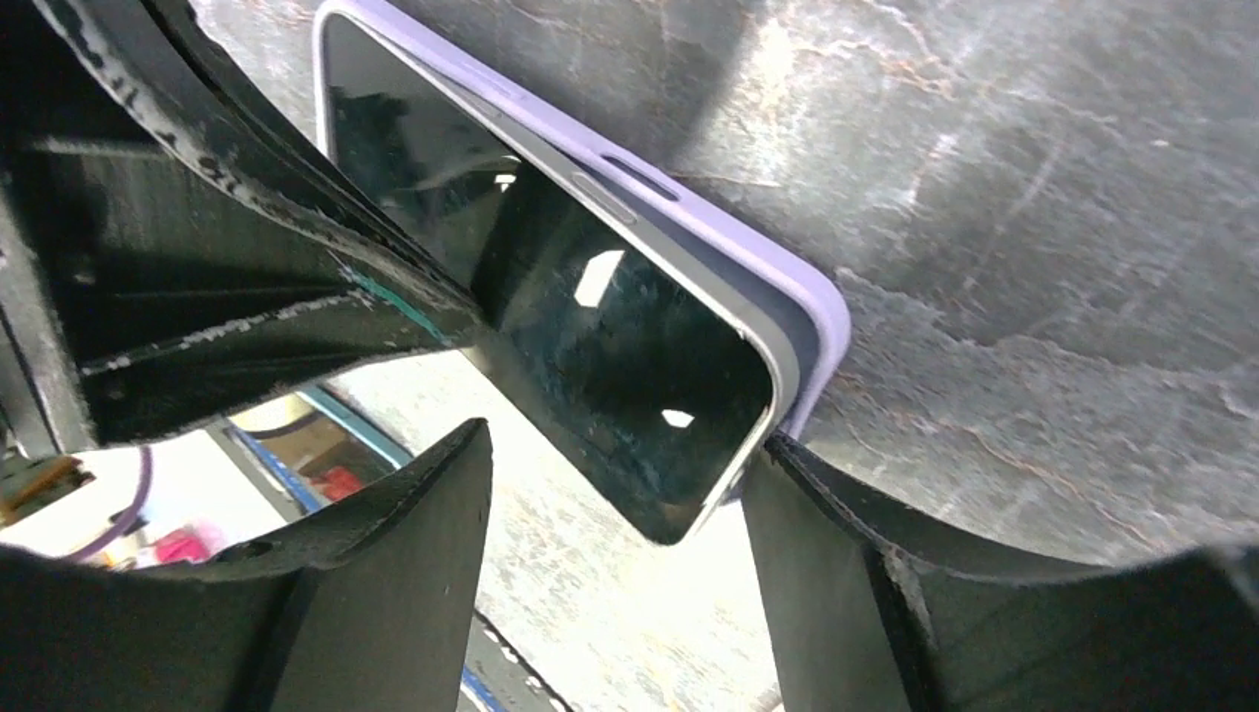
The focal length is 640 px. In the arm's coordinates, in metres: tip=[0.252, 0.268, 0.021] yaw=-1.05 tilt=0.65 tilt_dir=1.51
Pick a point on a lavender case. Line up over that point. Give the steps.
Lavender case: at (771, 275)
Where the gripper would land: (619, 430)
Offset right in the picture: about 0.029 m
Offset up in the picture: about 0.043 m
Picture right, in the arm's axes = (cos(yaw), sin(yaw)) = (cos(-1.05), sin(-1.05)) = (0.498, -0.867)
Picture up, in the arm's axes = (-sin(yaw), cos(yaw)) = (0.867, 0.498)
Move = offset right * picture right + offset up * picture up = 0.029 * (0.498, -0.867) + 0.043 * (0.867, 0.498) = (0.052, -0.004) m
Goal = tip + move = (0.252, 0.268) + (0.052, -0.004) = (0.304, 0.264) m
Distance to move = sqrt(0.052^2 + (-0.004)^2) = 0.052 m
Lined up to begin with (within 0.02 m)? 0.052 >= 0.02, so no
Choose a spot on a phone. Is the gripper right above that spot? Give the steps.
Phone: at (636, 356)
Where the gripper would land: (619, 430)
Offset right in the picture: about 0.006 m
Offset up in the picture: about 0.022 m
Picture right, in the arm's axes = (cos(yaw), sin(yaw)) = (cos(-1.05), sin(-1.05)) = (0.498, -0.867)
Picture up, in the arm's axes = (-sin(yaw), cos(yaw)) = (0.867, 0.498)
Move = offset right * picture right + offset up * picture up = 0.006 * (0.498, -0.867) + 0.022 * (0.867, 0.498) = (0.022, 0.006) m
Goal = tip + move = (0.252, 0.268) + (0.022, 0.006) = (0.274, 0.274) m
Distance to move = sqrt(0.022^2 + 0.006^2) = 0.023 m
Lined up (within 0.02 m)? 0.023 >= 0.02, so no
